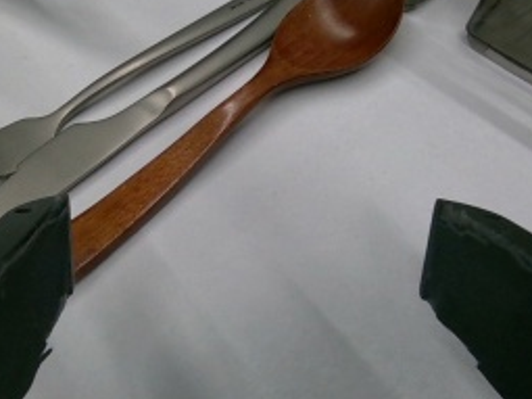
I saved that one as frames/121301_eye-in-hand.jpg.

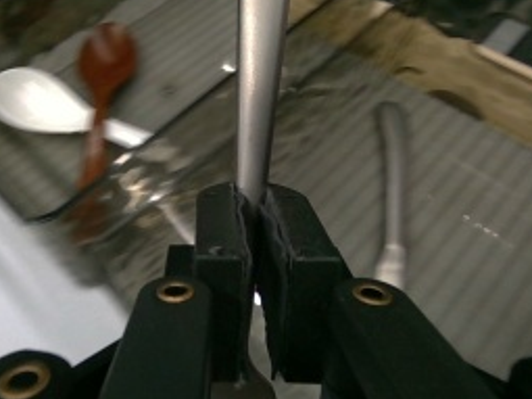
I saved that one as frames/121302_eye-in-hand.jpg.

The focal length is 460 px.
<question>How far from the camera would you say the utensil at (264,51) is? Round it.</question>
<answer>Roughly 8 centimetres</answer>
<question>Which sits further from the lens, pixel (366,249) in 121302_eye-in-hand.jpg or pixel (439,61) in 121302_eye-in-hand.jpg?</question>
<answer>Pixel (439,61) in 121302_eye-in-hand.jpg</answer>
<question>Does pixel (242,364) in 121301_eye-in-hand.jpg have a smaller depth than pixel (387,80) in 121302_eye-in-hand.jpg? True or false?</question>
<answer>True</answer>
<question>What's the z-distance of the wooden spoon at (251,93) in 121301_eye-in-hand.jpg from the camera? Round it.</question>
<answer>Roughly 16 centimetres</answer>
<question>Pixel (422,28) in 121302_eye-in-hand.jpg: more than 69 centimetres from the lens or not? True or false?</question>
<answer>False</answer>
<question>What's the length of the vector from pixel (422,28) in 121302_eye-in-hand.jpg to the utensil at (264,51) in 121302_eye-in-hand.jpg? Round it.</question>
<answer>Roughly 26 centimetres</answer>
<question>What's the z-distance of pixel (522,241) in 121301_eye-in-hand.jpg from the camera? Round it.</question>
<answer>Roughly 8 centimetres</answer>
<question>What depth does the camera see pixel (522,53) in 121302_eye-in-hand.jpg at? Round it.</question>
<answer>Roughly 28 centimetres</answer>
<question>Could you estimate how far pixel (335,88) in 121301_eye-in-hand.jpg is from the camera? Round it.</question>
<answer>Roughly 18 centimetres</answer>
